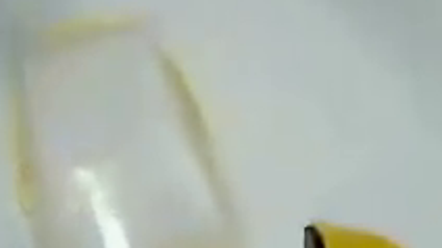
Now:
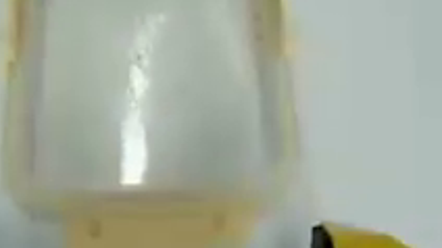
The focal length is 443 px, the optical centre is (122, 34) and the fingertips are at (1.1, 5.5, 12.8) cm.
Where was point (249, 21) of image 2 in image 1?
[187, 136]
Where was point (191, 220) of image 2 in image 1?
out of view
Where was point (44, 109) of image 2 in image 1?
[61, 227]
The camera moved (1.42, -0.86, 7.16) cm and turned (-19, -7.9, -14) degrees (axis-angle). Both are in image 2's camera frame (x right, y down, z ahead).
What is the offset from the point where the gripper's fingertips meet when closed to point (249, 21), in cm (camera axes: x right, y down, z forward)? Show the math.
Same point in image 1: (187, 136)
Lens distortion: too large to triangulate
Depth by eye ~ 18.2 cm
Right of the camera = (x - centre x) * depth / focal length = (249 - 122) * 18.2 / 443 = 5.2 cm
Down from the camera = (y - centre y) * depth / focal length = (21 - 34) * 18.2 / 443 = -0.5 cm
From the fingertips = (right, down, depth) - fingertips = (5.2, -0.5, 18.2) - (1.1, 5.5, 12.8) = (4.1, -6.0, 5.4) cm
Between the fingers? no
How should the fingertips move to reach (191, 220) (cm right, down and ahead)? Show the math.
Same point in image 1: out of view, so can't triangulate
Depth by eye ~ 14.8 cm
Right of the camera ~ 2.5 cm
Down from the camera ~ 6.7 cm
From the fingertips = (right, down, depth) - fingertips = (2.5, 6.7, 14.8) - (1.1, 5.5, 12.8) = (1.4, 1.2, 2.0) cm
Between the fingers? no
